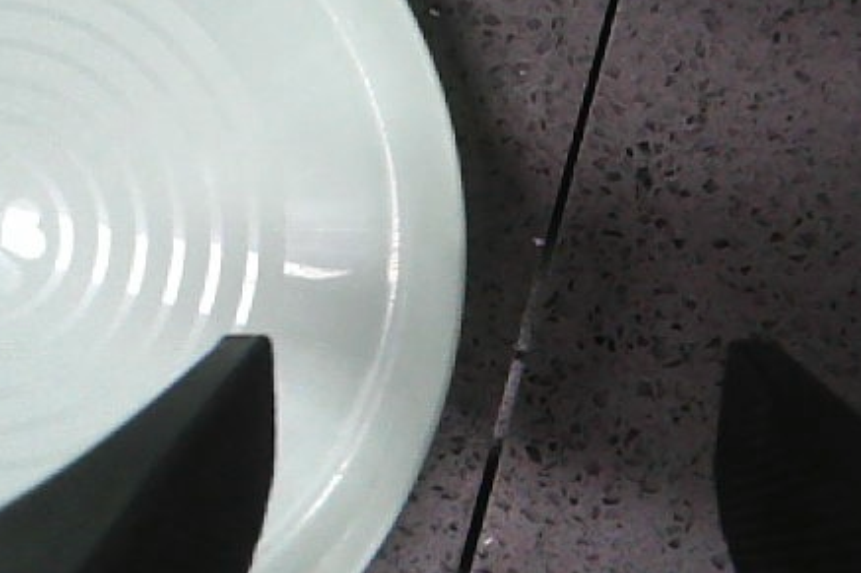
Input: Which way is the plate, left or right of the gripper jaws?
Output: left
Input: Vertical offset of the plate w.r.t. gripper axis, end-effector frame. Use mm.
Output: up: 12 mm
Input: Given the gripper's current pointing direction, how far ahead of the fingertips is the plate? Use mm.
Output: 70 mm
